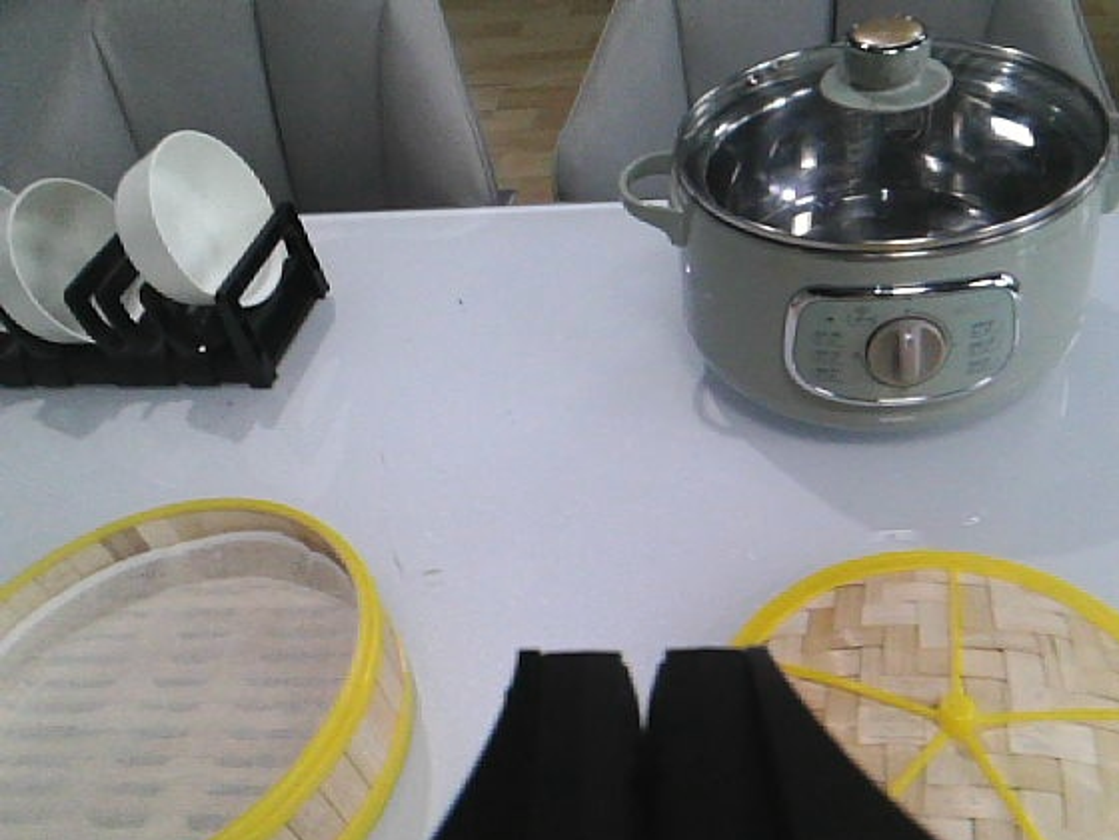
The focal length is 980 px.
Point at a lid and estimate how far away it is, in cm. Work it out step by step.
Location: (952, 115)
Edges: (680, 135), (1108, 135)
Span in pixels = 1108 - 680 = 428 px
True span ≈ 23.5 cm
Depth = focal length · true span / span in pixels = 980 · 23.5 / 428 = 53.8 cm
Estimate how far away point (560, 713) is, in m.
0.101
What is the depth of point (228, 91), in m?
0.967
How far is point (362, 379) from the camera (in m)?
0.698
